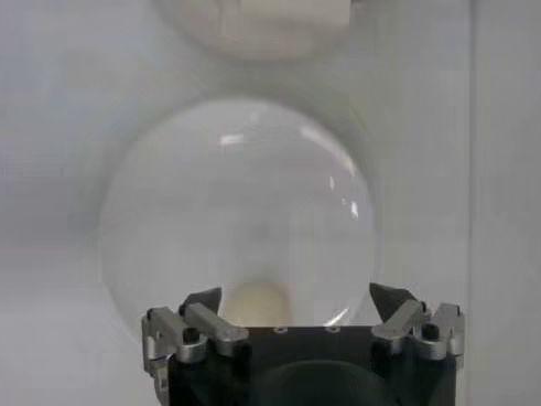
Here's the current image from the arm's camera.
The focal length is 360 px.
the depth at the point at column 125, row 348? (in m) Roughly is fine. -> Roughly 0.40 m.
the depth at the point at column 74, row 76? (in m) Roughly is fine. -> Roughly 0.40 m.
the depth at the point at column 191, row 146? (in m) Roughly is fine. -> Roughly 0.41 m.
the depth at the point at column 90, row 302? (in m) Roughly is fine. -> Roughly 0.39 m.
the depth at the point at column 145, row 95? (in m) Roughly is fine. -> Roughly 0.41 m.
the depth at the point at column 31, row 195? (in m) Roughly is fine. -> Roughly 0.38 m.
